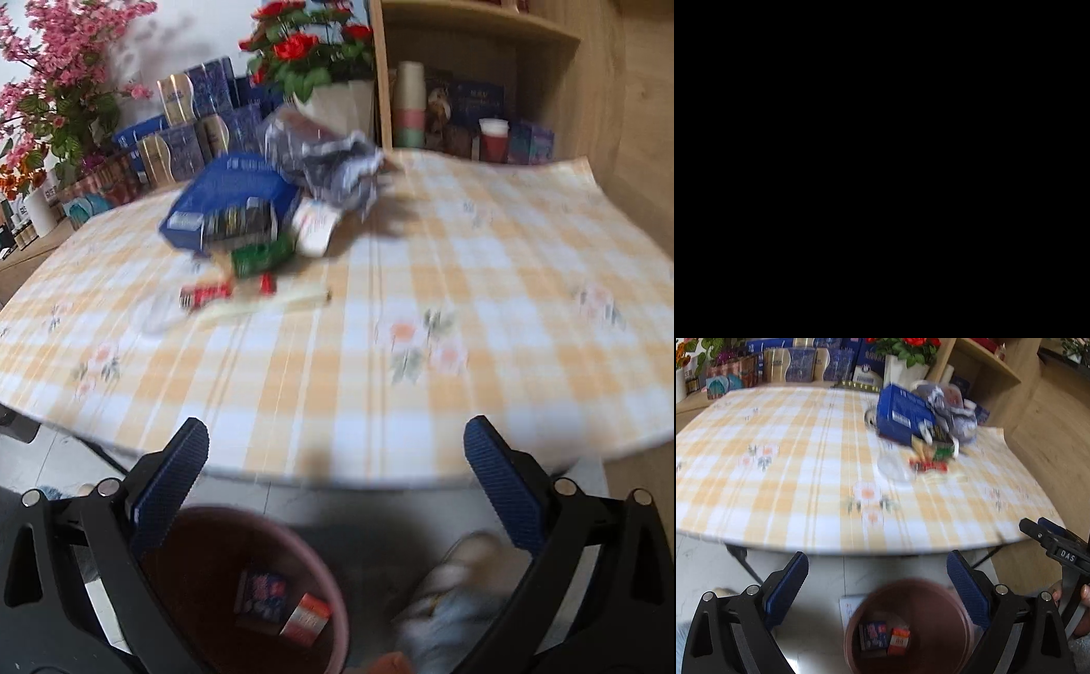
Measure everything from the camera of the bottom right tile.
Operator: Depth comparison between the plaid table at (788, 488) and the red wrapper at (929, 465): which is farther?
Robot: red wrapper
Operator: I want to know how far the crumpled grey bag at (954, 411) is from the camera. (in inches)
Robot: 13.7
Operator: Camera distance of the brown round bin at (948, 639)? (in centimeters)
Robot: 32.0
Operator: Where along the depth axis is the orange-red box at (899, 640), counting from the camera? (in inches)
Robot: 16.9
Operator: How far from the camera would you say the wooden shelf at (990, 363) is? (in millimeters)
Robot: 565
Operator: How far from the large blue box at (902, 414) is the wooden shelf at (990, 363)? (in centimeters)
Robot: 76.3
